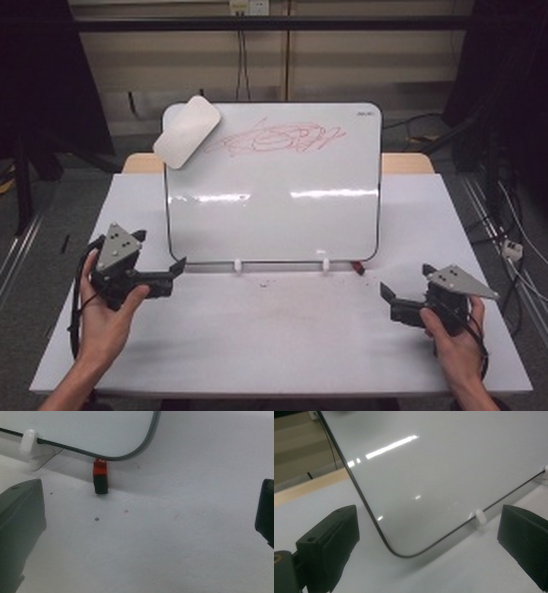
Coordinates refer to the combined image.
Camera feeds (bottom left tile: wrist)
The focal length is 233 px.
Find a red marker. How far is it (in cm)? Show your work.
Pixel: (100, 475)
Opposite edges: (100, 460), (100, 493)
Span in pixels = 493 - 460 = 33 px
Physical span: about 2.6 cm
Distance from the camera = focal length * physical span / span in pixels = 233 * 2.6 / 33 = 18.4 cm
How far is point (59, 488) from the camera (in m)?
0.189
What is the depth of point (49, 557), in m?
0.146
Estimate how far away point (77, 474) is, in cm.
20.1
